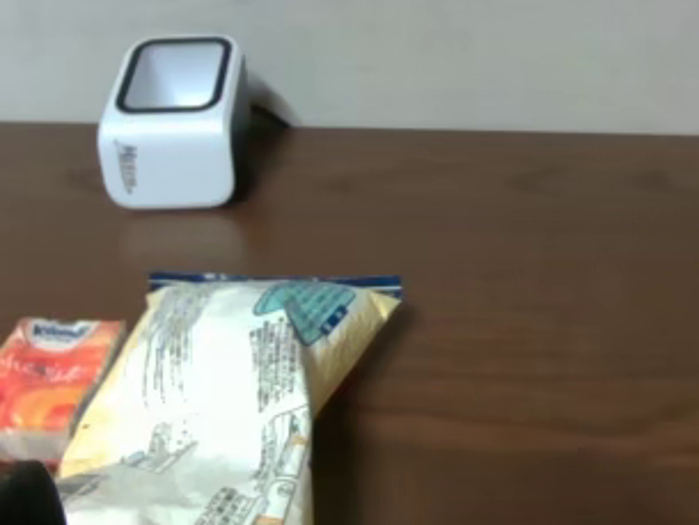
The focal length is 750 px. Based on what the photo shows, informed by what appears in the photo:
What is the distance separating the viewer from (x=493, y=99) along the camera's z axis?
0.57 m

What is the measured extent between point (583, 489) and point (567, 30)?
1.191ft

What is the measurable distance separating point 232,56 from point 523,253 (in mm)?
242

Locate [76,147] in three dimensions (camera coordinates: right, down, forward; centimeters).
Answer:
(-21.5, -9.2, 61.5)

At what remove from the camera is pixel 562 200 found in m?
0.49

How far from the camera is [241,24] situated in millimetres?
579

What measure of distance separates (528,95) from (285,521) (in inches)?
16.85

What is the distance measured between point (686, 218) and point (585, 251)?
7.9 cm

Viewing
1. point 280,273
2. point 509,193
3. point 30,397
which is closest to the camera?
point 30,397

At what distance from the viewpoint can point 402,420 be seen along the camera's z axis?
0.33 m

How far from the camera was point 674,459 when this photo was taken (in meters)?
0.30

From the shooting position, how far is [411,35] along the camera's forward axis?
1.830 ft

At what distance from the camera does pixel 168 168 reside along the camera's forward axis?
1.622ft

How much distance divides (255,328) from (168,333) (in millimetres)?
48

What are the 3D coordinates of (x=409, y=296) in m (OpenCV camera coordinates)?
(0.034, 0.019, 0.410)

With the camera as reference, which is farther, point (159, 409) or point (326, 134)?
point (326, 134)

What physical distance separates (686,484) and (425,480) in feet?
0.34

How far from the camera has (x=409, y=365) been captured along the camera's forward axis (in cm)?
36.3

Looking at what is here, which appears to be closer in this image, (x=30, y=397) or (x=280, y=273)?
(x=30, y=397)

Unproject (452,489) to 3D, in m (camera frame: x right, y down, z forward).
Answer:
(0.042, 0.091, 0.298)

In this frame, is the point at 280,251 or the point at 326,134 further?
the point at 326,134

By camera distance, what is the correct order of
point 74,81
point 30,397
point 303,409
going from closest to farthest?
point 303,409 → point 30,397 → point 74,81

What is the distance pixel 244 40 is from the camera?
1.924 feet
